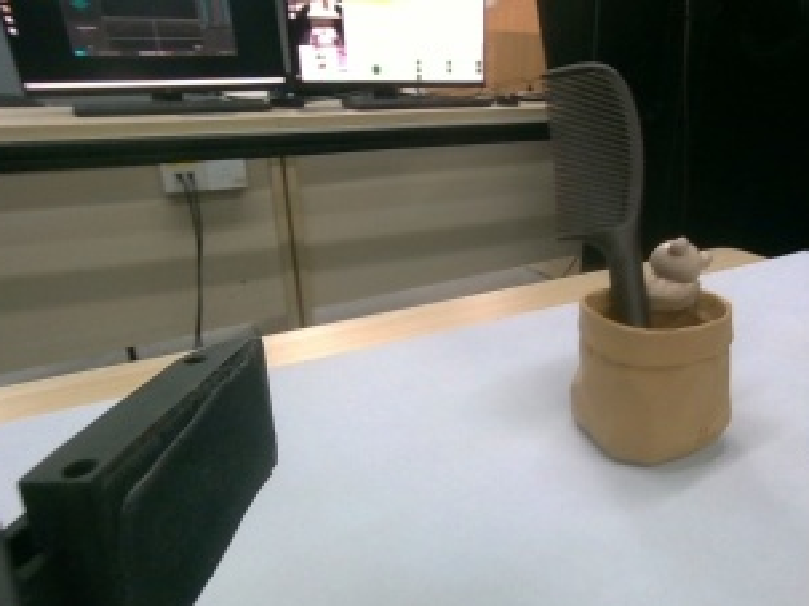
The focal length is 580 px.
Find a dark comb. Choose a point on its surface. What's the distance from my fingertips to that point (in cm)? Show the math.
Where the fingertips would meet: pixel (535, 359), depth ≈ 11.4 cm
Dark comb: pixel (599, 172), depth ≈ 31.8 cm
Forward = object depth - fingertip depth = 31.8 - 11.4 = 20.4 cm
Right of the fingertips ≈ 5.2 cm
Down from the fingertips ≈ -8.9 cm
Total distance = sqrt(forward^2 + right^2 + down^2) = sqrt(20.4^2 + 5.2^2 + (-8.9)^2) = 22.9 cm
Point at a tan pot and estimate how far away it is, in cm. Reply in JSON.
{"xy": [652, 377], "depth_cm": 27.5}
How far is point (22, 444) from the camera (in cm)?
30.8
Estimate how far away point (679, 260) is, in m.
0.303
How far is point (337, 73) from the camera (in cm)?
163.4
